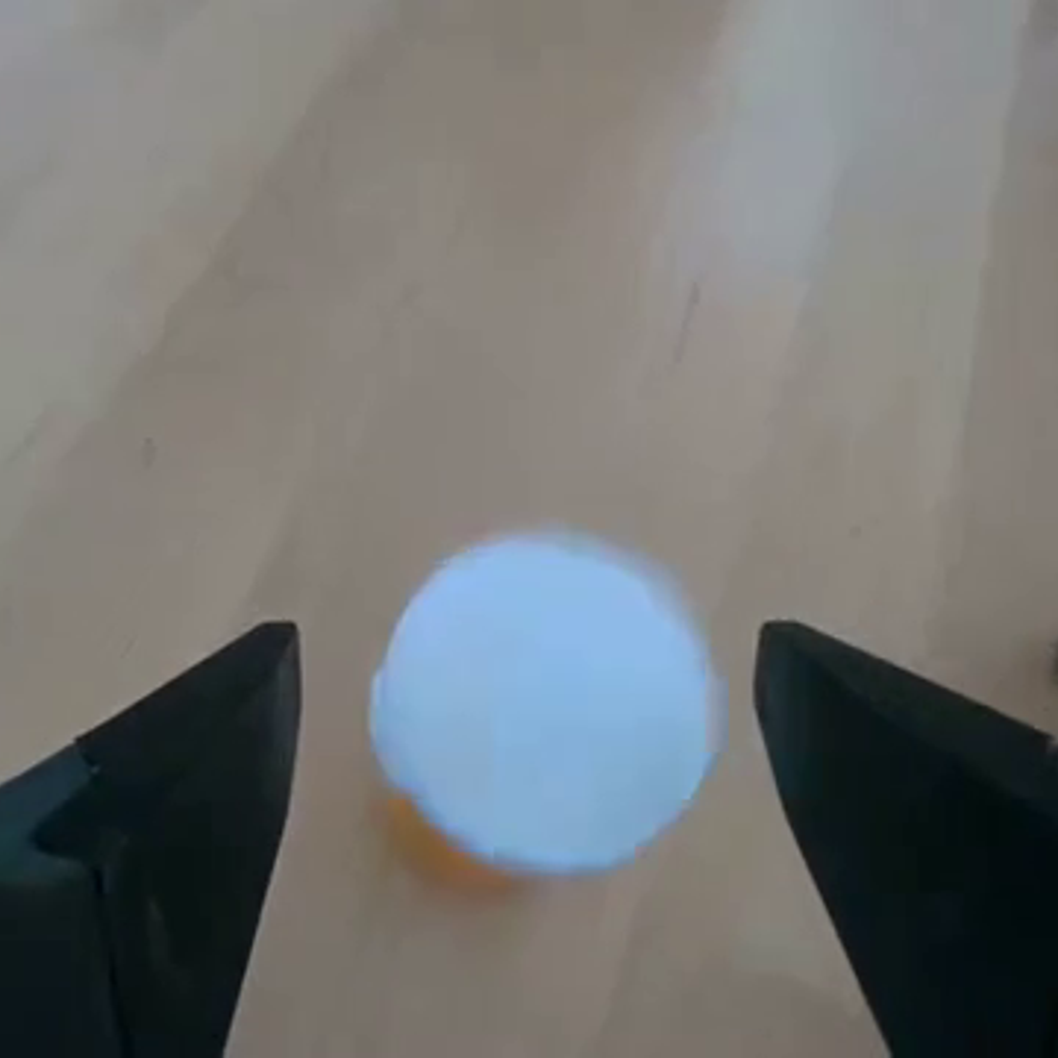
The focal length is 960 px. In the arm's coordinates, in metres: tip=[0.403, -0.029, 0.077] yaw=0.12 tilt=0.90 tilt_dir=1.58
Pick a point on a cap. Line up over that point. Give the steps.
Cap: pixel (545, 697)
Going straight down, the gripper lands at: (509, 727)
Gap right in the picture: about 0.005 m
Gap up in the picture: about 0.004 m
Picture right, in the arm's axes = (cos(yaw), sin(yaw)) = (cos(0.12), sin(0.12)) = (0.993, 0.120)
Picture up, in the arm's axes = (-sin(yaw), cos(yaw)) = (-0.120, 0.993)
Move = gap right * picture right + gap up * picture up = 0.005 * (0.993, 0.120) + 0.004 * (-0.120, 0.993) = (0.004, 0.005) m
Goal = tip + move = (0.403, -0.029) + (0.004, 0.005) = (0.407, -0.024) m
Length of the move = sqrt(0.004^2 + 0.005^2) = 0.006 m
Lined up before moving (within 0.02 m)? 0.006 < 0.02, so yes
